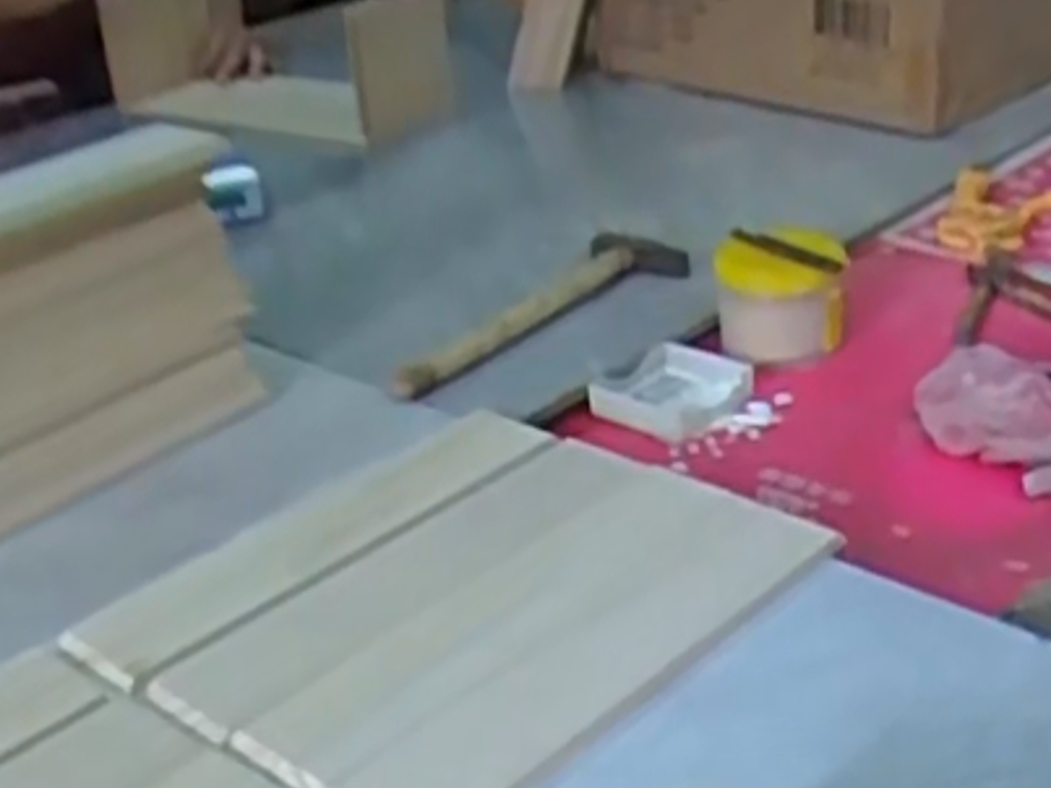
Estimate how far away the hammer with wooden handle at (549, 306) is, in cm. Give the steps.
Opposite edges: (394, 386), (688, 253)
Physical span ≈ 20.3 cm
Span in the image = √((688 - 394)² + (386 - 253)²) = 323 px
Focal length ≈ 1470 px
Distance = focal length × physical span / span in the image = 1470 × 20.3 / 323 = 92.4 cm
